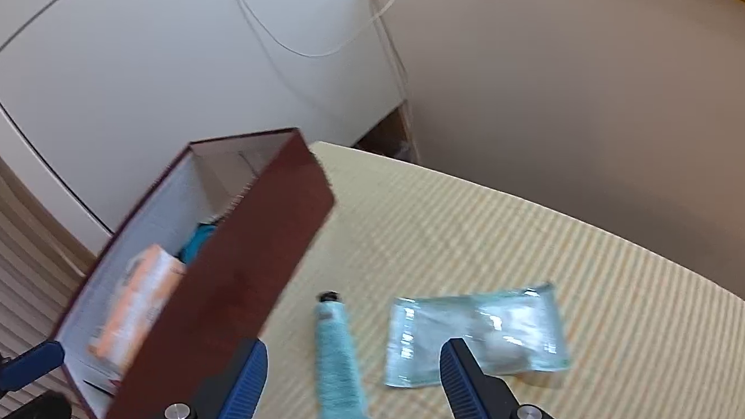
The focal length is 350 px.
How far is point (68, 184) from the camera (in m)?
0.34
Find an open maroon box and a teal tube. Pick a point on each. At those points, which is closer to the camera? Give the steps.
Open maroon box: pixel (237, 280), depth ≈ 28.1 cm
Teal tube: pixel (339, 364), depth ≈ 25.4 cm
Compare the depths: 25.4 < 28.1
Answer: teal tube
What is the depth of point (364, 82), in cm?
61.7
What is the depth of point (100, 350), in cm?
21.0
